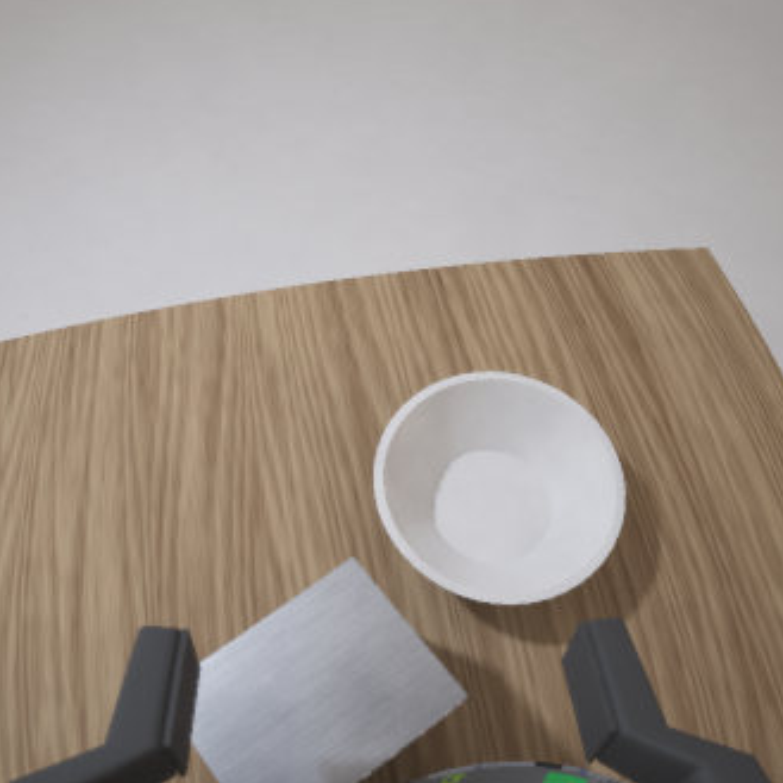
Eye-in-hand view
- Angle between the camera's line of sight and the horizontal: 56°
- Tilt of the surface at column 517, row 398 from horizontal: 53°
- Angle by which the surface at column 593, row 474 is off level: 52°
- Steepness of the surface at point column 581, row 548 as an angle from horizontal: 52°
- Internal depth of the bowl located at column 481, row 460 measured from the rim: 0.022m
